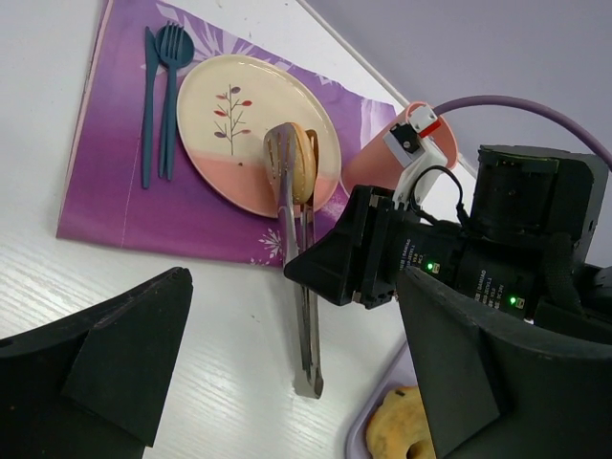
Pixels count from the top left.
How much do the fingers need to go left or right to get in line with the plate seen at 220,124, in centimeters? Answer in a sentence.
The lateral shift required before the jaws line up with the plate seen at 220,124 is 8.8 cm to the left.
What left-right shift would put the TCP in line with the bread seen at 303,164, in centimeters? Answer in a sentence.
Compared with the fingertips, the bread seen at 303,164 sits off to the side by 0.2 cm to the right.
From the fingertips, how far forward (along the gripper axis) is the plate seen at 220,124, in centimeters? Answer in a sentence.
In the gripper's forward direction, the gap from the tips to the plate seen at 220,124 measures 26.3 cm.
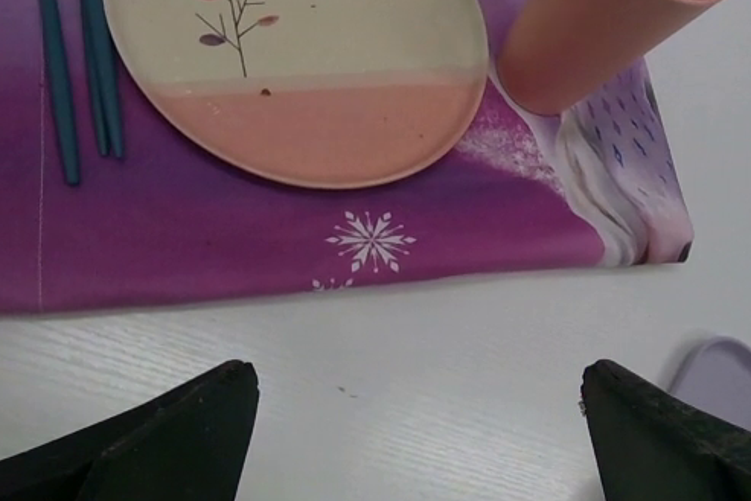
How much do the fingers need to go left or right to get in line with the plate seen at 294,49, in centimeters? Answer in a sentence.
The lateral shift required before the jaws line up with the plate seen at 294,49 is 7.4 cm to the left.
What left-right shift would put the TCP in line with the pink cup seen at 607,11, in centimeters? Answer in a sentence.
Compared with the fingertips, the pink cup seen at 607,11 sits off to the side by 8.7 cm to the right.
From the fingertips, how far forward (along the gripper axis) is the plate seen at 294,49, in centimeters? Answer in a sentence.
In the gripper's forward direction, the gap from the tips to the plate seen at 294,49 measures 23.1 cm.
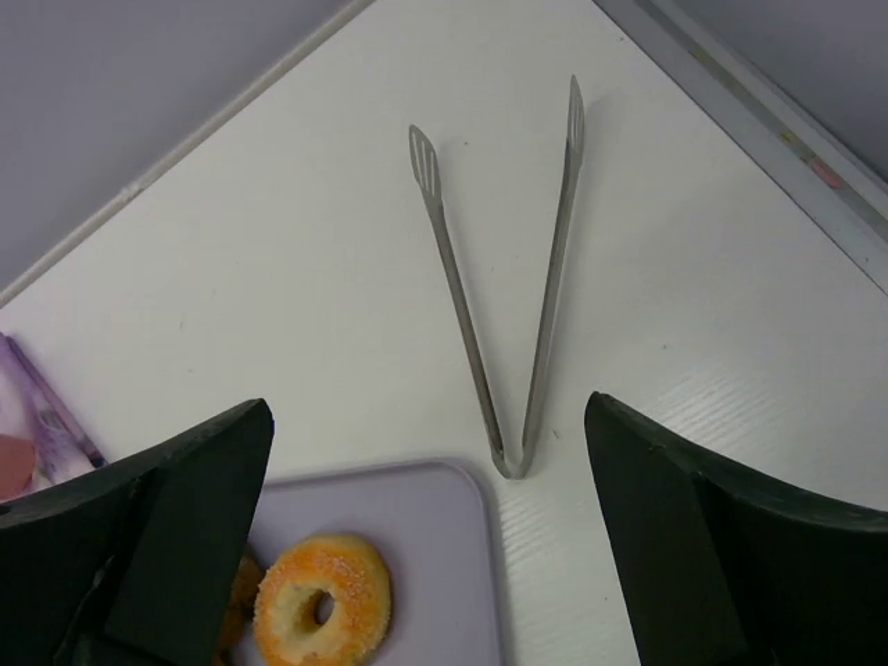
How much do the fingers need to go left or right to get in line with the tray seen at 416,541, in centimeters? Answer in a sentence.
The lateral shift required before the jaws line up with the tray seen at 416,541 is 1.4 cm to the left.
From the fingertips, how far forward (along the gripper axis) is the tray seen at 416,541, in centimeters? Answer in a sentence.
In the gripper's forward direction, the gap from the tips to the tray seen at 416,541 measures 4.4 cm.
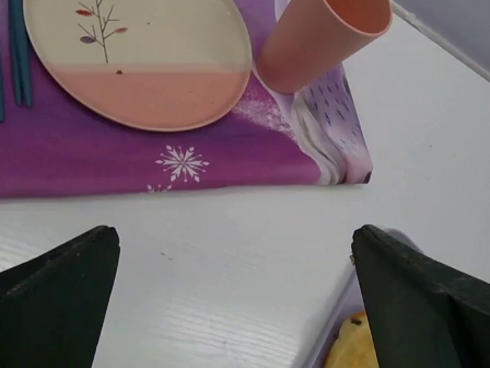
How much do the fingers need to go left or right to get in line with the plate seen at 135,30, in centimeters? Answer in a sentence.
The lateral shift required before the jaws line up with the plate seen at 135,30 is 10.0 cm to the left.
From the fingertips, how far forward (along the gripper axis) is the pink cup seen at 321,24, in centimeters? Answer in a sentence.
In the gripper's forward direction, the gap from the tips to the pink cup seen at 321,24 measures 25.1 cm.
